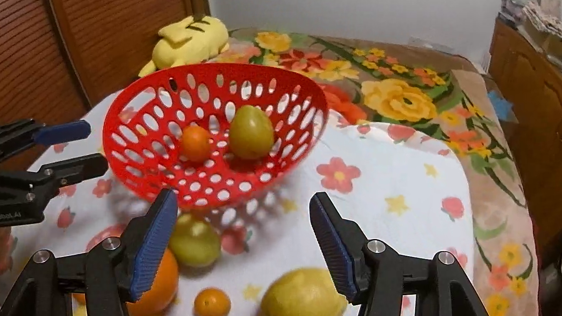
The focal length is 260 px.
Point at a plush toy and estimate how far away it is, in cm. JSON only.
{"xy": [190, 41], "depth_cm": 102.4}
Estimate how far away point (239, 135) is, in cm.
30.4
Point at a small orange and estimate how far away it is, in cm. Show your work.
Location: (195, 143)
Endpoints: (195, 125), (195, 164)
Size in pixels = 164 − 125 = 39 px
Physical size ≈ 5.1 cm
Distance from the camera = focal length × physical size / size in pixels = 260 × 5.1 / 39 = 34.0 cm
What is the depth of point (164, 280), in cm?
16.4
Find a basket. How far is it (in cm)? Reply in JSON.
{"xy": [150, 105], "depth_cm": 32.9}
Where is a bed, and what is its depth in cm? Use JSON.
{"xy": [400, 85], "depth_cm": 89.7}
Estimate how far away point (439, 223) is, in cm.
21.3
